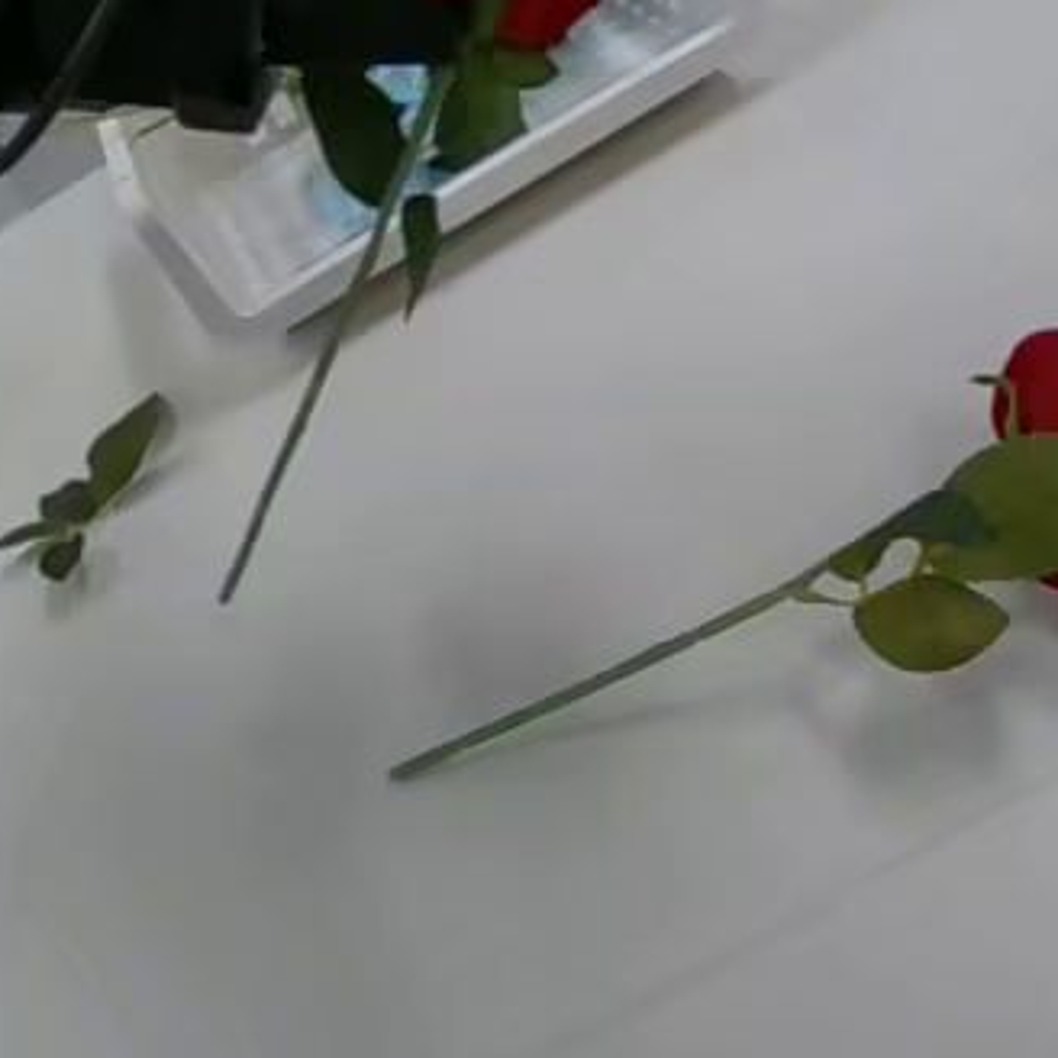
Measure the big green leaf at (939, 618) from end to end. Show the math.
Actual size ≈ 3.6 cm
Endpoints: (875, 651), (985, 596)
Size in the image = √((985 − 875)² + (651 − 596)²) = 123 px
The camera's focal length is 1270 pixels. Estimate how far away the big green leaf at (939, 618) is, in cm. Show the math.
Depth = focal length × actual size ÷ size in the image = 1270 × 3.6 ÷ 123 = 37.2 cm
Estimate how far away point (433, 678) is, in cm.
52.1
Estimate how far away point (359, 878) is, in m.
0.470
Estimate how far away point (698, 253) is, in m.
0.634
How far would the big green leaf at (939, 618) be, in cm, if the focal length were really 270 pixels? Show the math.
Depth = focal length × actual size ÷ size in the image = 270 × 3.6 ÷ 123 = 7.9 cm
